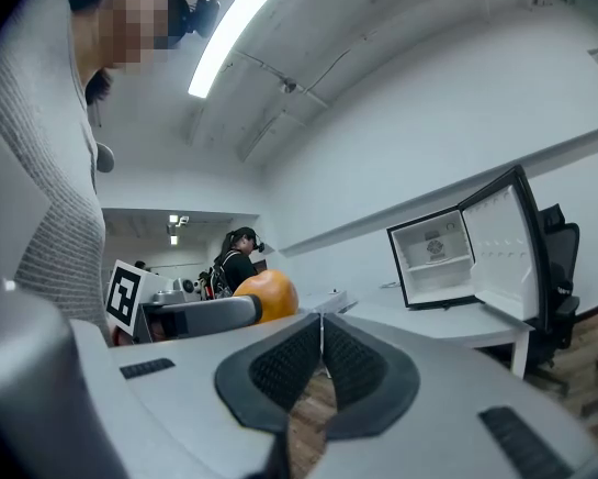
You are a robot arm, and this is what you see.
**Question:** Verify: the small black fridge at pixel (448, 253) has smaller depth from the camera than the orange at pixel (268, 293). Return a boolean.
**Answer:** false

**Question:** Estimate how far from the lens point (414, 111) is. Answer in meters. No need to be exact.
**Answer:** 1.11

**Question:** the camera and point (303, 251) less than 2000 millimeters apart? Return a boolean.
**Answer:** false

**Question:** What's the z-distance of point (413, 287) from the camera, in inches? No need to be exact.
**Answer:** 33

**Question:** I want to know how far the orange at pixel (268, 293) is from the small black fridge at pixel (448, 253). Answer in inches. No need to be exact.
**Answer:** 43

